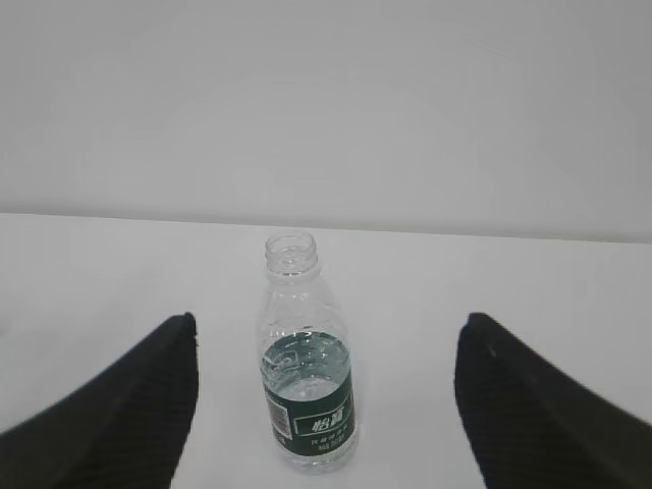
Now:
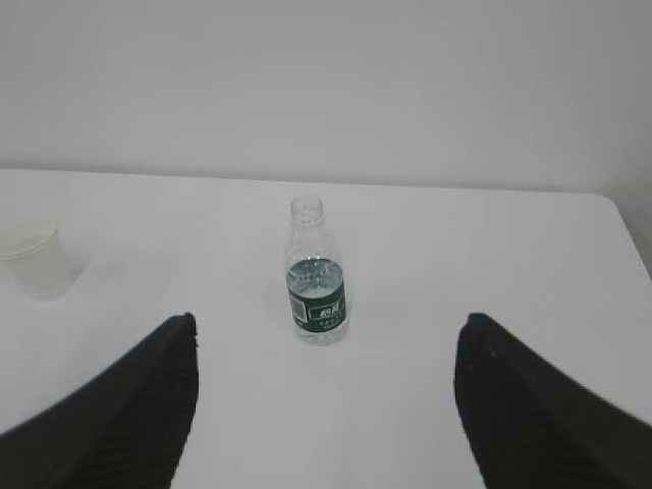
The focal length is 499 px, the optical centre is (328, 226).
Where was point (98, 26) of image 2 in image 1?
[46, 37]
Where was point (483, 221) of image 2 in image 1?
[542, 283]
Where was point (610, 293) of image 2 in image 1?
out of view
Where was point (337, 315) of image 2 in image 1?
[340, 428]
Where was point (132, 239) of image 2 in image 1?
[66, 305]
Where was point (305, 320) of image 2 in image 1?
[289, 436]
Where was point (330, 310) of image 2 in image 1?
[329, 420]
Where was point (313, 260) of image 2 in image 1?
[301, 336]
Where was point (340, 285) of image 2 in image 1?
[346, 379]
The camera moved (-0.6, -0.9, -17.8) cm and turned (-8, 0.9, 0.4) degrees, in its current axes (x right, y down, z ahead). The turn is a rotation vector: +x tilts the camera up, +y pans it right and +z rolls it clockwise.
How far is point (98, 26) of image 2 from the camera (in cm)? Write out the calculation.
In image 1: (46, 37)
Lens distortion: small
With the camera's turn undone = (46, 37) rotated by (8, -0.9, -0.4) degrees = (15, -48)
Parallax in x = 15 - 98 = -83 px
Pixels from centre = 15 - 328 = -313 px
Depth = (focal length × move right - pixels from centre × move ahead) / parallax = (499 × (-0.6) - (-313) × (-17.8)) / (-83) = (-299.4 - 5571.4) / (-83) = -5870.8 / (-83) = 70.7 cm
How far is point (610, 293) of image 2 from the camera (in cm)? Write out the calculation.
In image 1: out of view, so can't triangulate
Depth ≈ 57.7 cm
